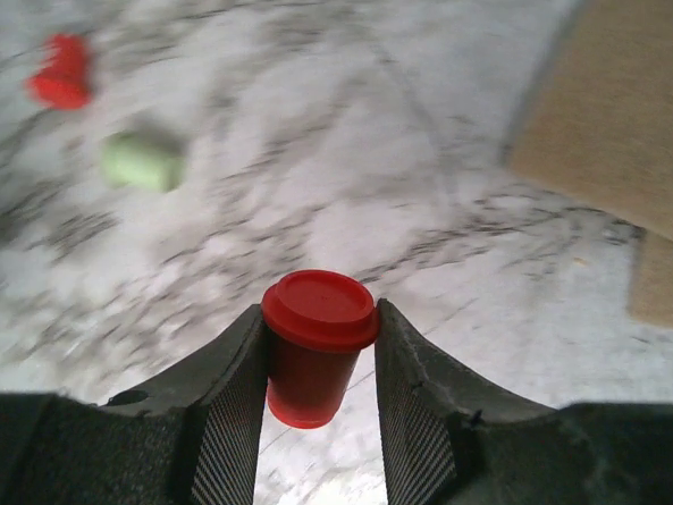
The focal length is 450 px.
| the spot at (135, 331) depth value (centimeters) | 30.7 |
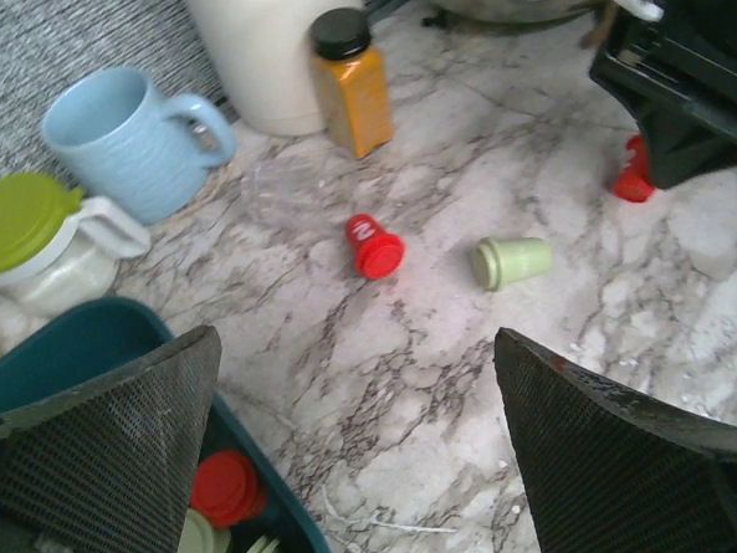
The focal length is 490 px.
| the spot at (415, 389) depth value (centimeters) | 30.4 |
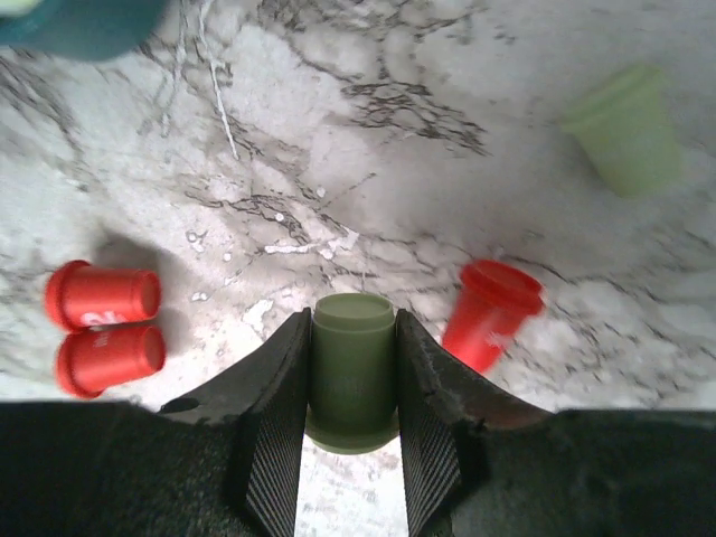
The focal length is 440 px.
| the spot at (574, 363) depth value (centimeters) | 20.1 |
